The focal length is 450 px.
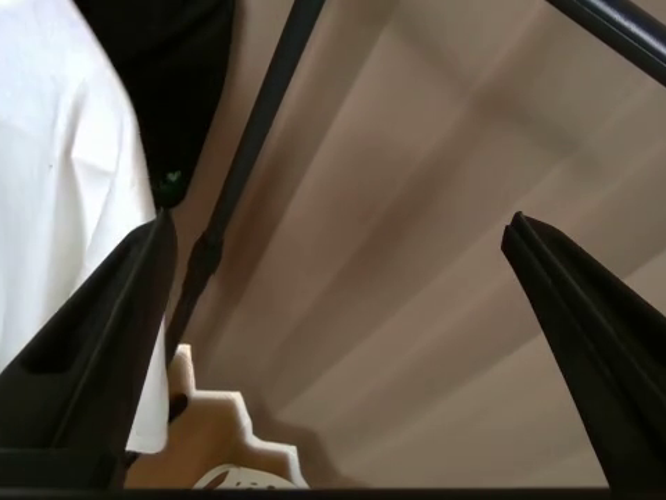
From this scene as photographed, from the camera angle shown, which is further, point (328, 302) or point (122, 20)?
point (328, 302)

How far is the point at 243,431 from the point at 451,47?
39.75 inches

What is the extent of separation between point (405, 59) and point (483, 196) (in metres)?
0.19

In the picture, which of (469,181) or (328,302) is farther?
(328,302)

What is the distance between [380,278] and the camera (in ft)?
2.35

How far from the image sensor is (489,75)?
48.3cm

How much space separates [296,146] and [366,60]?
0.612ft

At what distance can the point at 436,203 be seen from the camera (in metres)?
0.60

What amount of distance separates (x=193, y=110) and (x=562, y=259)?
2.373 feet

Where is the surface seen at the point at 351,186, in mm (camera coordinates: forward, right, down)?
(660, 27, -92)

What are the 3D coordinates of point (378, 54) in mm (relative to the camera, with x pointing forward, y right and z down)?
(536, 54, -233)

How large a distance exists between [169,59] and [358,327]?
0.53 m

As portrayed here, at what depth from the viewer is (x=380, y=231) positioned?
66.9cm

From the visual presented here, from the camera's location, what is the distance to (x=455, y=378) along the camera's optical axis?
73.6 cm

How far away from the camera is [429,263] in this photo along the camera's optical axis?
65.7 centimetres

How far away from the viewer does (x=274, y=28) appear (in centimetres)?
60.2

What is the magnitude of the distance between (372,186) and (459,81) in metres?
0.19

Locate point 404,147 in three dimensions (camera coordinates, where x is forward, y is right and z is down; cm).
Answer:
(58.2, 9.2, -13.1)

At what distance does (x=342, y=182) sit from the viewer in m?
0.67

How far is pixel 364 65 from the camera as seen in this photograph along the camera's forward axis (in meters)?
0.55
